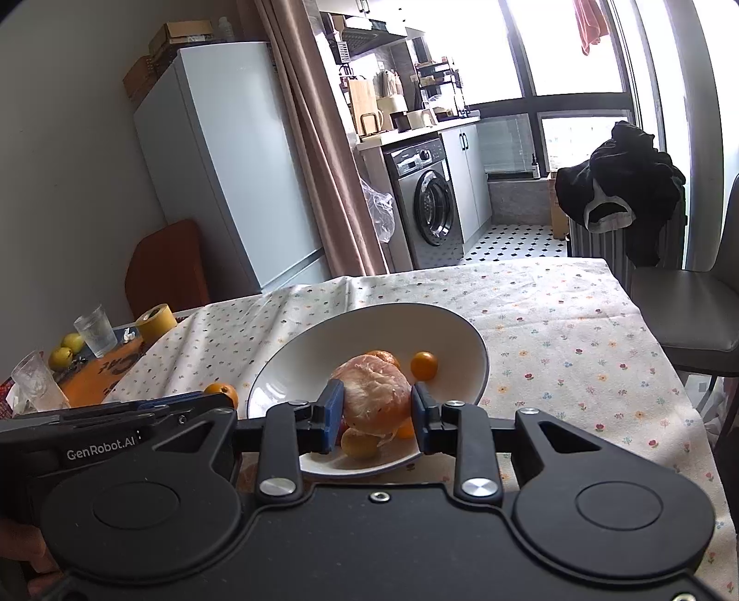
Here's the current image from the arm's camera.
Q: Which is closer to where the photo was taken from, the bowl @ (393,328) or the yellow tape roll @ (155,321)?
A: It looks like the bowl is nearer.
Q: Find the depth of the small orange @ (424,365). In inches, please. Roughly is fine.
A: Depth: 11 in.
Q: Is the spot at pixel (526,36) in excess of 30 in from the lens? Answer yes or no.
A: yes
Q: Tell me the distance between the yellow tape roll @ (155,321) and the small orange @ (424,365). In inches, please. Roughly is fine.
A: Close to 20 in.
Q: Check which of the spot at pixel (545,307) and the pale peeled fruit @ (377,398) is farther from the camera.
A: The spot at pixel (545,307) is farther.
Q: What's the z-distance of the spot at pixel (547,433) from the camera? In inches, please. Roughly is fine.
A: Depth: 3 in.
